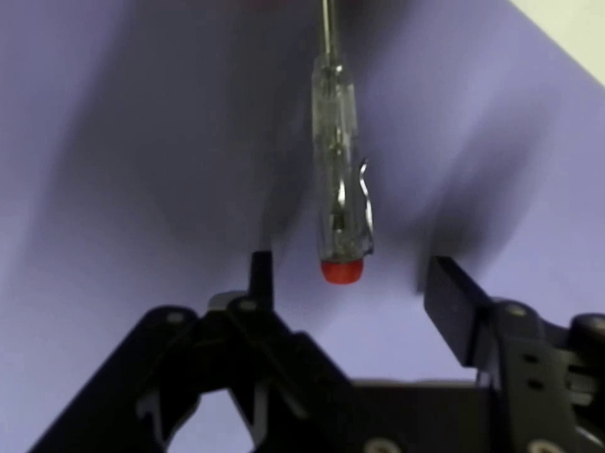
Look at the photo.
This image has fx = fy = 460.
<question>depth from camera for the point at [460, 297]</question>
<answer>About 14.3 centimetres.</answer>
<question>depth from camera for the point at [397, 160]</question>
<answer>About 17.1 centimetres.</answer>
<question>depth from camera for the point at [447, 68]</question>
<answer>About 16.5 centimetres.</answer>
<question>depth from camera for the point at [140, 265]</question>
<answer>About 17.2 centimetres.</answer>
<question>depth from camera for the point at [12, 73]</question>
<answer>About 15.0 centimetres.</answer>
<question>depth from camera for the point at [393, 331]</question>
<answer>About 18.9 centimetres.</answer>
